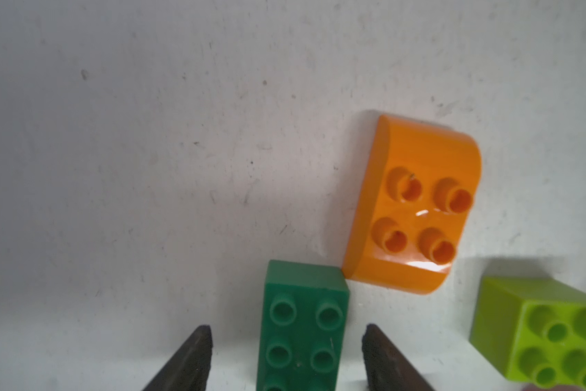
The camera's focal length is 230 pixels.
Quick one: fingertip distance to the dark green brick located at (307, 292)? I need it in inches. 1.0 inches
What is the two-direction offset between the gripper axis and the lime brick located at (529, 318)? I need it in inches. 3.7 inches right, 0.5 inches up
